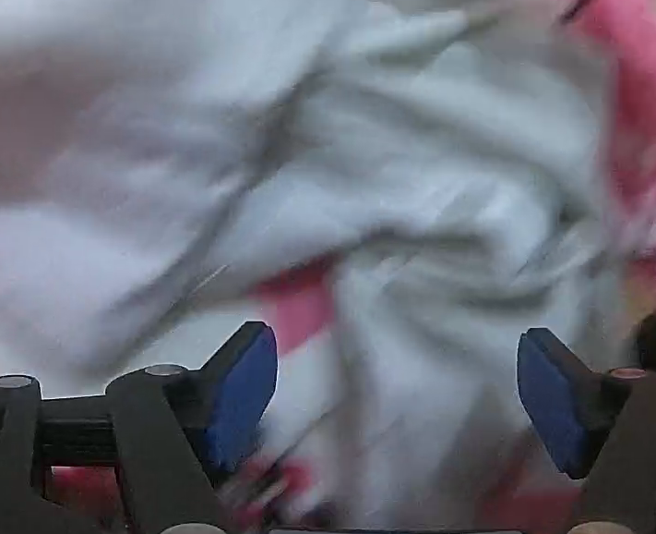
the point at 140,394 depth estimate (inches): 4
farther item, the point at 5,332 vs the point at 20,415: point at 5,332
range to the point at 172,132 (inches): 6
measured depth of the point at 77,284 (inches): 6
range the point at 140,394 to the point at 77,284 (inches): 3
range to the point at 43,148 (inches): 6
